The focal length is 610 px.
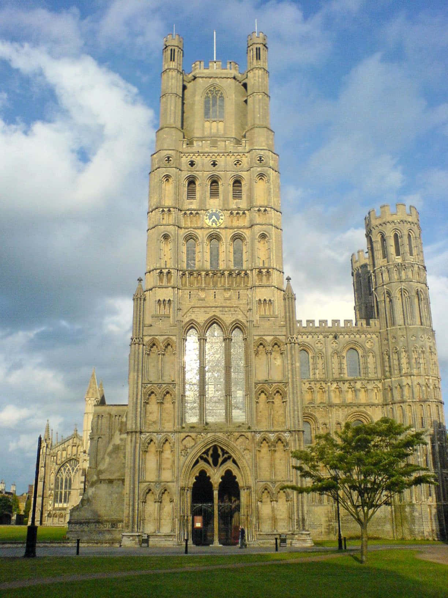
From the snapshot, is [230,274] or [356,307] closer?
[230,274]

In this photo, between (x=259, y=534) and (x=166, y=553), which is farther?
(x=259, y=534)

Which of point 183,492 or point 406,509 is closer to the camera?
point 183,492

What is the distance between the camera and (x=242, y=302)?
49.0m

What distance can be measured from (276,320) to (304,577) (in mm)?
27805

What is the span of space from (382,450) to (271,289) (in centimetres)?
1983

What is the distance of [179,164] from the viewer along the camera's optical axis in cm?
5347

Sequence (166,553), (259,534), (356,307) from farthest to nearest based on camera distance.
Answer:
(356,307), (259,534), (166,553)

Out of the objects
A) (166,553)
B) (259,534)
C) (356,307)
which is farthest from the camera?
(356,307)

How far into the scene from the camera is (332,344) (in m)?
61.5

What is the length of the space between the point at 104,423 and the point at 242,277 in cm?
1896

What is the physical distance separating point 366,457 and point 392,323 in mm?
32544

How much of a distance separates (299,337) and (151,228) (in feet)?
65.2

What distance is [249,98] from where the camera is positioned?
186ft

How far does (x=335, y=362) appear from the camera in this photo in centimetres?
6075

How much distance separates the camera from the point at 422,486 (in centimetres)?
5416

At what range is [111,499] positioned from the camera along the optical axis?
4559cm

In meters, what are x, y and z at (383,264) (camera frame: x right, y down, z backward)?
(16.77, -3.65, -63.91)

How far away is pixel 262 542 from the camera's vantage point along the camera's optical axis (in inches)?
1661

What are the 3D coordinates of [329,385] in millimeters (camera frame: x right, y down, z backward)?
(10500, 8578, -60062)

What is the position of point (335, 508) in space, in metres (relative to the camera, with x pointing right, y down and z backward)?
(10.29, 19.33, -56.12)

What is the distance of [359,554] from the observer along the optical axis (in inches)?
1253

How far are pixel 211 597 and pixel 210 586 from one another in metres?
2.33
